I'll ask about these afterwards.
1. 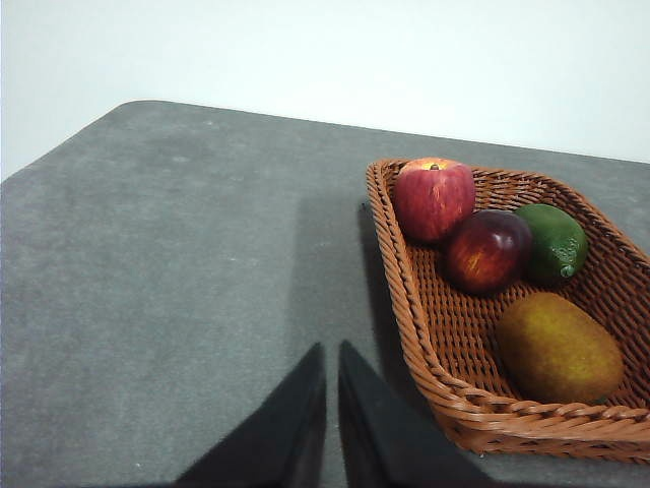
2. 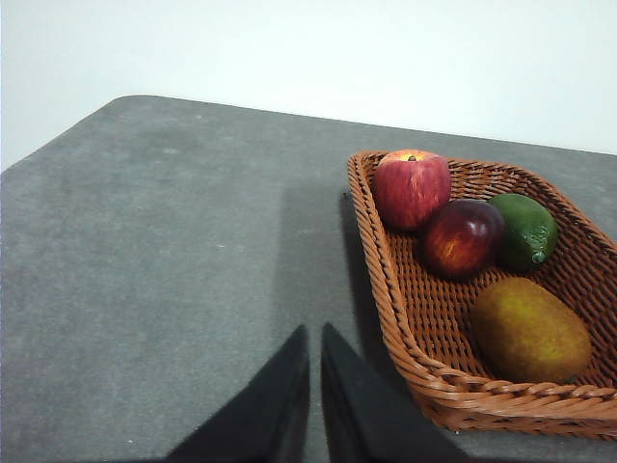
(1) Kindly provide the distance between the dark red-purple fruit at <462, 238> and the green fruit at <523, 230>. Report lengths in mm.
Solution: around 61 millimetres
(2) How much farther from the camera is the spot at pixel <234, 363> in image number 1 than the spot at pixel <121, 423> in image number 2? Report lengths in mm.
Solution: 53 millimetres
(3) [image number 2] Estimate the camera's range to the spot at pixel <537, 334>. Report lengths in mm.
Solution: around 246 millimetres
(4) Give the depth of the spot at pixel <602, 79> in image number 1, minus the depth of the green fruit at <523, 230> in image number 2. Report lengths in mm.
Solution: 337 millimetres
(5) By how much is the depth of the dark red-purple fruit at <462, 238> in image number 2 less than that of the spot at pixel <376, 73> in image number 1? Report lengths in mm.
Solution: 355 millimetres
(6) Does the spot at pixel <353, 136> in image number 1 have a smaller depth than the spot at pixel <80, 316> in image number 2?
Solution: no
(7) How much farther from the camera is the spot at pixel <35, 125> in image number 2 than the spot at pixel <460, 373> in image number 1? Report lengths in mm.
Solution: 432 millimetres
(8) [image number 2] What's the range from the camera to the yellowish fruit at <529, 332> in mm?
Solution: around 248 millimetres
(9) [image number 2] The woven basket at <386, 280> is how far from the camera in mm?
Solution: around 255 millimetres
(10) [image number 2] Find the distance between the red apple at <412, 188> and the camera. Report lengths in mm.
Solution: around 368 millimetres
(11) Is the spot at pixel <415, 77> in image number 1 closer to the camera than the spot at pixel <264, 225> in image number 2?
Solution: no
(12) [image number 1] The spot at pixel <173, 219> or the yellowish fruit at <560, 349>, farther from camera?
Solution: the spot at pixel <173, 219>
